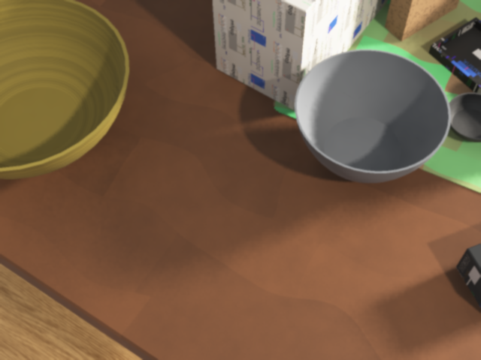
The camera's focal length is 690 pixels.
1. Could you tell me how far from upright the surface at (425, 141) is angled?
About 27°.
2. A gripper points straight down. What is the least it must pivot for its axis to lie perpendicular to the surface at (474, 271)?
About 90°.
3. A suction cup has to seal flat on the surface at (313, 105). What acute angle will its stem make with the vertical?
About 63°.
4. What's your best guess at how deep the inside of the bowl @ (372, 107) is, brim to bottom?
About 6 centimetres.
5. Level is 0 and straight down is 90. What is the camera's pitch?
About 59°.
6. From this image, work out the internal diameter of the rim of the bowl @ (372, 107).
About 12 centimetres.
